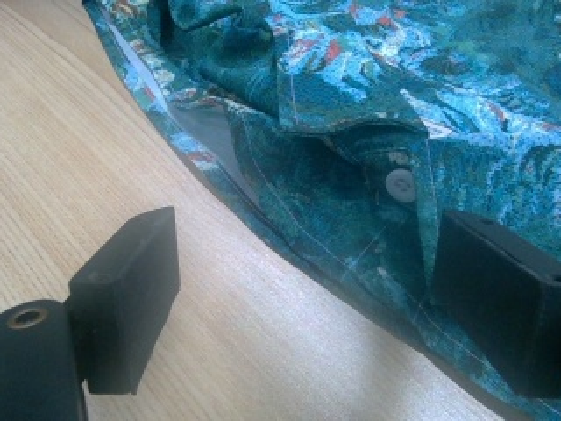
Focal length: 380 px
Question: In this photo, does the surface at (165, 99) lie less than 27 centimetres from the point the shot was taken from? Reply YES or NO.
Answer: YES

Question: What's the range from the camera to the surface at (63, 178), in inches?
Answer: ~5.8 inches

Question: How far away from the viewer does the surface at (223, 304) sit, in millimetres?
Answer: ~121 millimetres

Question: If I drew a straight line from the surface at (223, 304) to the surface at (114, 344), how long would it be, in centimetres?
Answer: ~5.5 centimetres

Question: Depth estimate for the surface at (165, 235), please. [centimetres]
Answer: ~9.1 centimetres

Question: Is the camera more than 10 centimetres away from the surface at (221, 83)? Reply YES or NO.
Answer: YES

